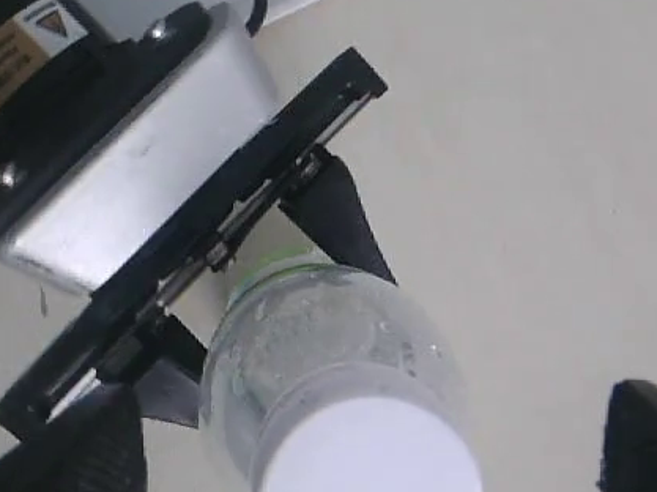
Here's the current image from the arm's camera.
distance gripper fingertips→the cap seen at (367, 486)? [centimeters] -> 1.8 cm
